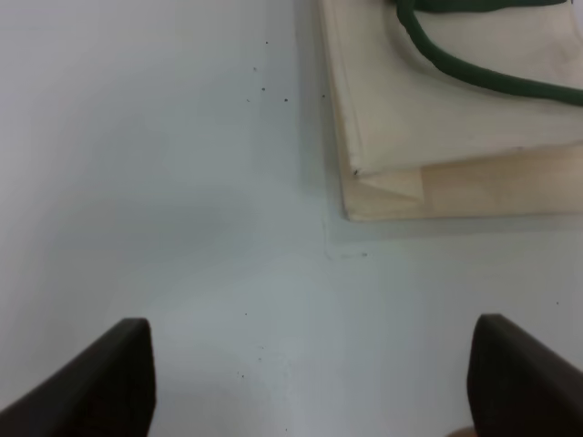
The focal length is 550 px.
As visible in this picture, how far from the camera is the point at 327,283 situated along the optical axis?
36.7cm

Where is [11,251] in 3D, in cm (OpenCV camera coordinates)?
(-19.1, 2.0, 37.5)

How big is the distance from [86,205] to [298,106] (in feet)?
0.583

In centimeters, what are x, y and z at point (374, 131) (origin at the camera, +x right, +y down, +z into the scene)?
(5.3, -6.1, 37.1)

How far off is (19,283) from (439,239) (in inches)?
11.10

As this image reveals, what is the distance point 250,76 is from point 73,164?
0.157 meters

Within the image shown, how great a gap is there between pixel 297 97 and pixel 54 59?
0.675 ft

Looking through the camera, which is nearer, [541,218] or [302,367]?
[302,367]

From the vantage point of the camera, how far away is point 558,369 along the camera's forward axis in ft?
0.316

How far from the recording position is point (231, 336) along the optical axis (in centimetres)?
34.7

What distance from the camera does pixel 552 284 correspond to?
0.369 metres

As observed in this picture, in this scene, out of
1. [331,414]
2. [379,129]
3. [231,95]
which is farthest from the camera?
[231,95]

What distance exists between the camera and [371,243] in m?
0.383

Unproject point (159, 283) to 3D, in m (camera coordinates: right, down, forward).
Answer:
(-0.090, 0.041, 0.365)

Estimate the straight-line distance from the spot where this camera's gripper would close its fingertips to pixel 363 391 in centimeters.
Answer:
22.2

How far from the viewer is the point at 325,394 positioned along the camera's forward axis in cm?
33.0

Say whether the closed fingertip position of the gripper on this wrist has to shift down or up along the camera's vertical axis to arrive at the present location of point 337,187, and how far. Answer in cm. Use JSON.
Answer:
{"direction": "up", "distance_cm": 5.6}

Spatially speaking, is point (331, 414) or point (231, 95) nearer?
point (331, 414)

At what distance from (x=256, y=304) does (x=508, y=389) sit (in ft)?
0.865

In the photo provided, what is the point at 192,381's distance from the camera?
1.091 ft

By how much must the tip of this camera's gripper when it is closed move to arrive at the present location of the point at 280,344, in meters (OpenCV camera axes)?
(-0.014, 0.046, 0.221)

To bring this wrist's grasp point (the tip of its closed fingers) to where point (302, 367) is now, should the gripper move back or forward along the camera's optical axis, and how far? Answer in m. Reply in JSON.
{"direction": "forward", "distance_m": 0.214}

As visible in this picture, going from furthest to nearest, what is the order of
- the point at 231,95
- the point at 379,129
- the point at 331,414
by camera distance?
the point at 231,95 → the point at 379,129 → the point at 331,414

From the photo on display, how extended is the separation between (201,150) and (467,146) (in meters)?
0.193

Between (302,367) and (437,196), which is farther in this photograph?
(437,196)

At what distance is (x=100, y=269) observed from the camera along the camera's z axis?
370 mm

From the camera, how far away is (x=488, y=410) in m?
0.114
